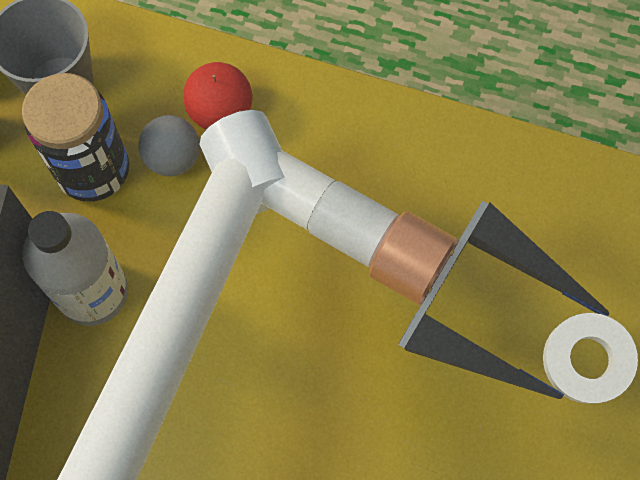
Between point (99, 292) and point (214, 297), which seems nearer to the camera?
point (214, 297)

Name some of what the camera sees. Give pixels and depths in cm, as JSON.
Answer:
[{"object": "cup", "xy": [43, 41], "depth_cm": 96.6}]

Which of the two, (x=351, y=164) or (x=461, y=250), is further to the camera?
(x=351, y=164)

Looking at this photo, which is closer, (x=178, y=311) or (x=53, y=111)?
(x=178, y=311)

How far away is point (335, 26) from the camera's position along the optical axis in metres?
2.001

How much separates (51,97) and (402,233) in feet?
1.043

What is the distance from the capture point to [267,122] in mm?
813

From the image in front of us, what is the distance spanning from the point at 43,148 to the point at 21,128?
0.144 metres

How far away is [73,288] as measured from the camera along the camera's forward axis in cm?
80.0

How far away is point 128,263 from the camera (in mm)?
923

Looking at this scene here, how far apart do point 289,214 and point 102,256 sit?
155mm

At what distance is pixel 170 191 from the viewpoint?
0.948 meters

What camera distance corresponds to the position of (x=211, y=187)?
77.1cm

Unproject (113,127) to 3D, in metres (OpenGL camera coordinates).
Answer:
(-0.181, 0.098, -0.875)

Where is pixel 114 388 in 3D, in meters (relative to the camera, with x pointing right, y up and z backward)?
(-0.134, -0.097, -0.653)

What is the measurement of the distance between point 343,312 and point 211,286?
21.7 cm

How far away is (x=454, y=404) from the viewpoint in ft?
2.891

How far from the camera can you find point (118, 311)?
90.5 cm
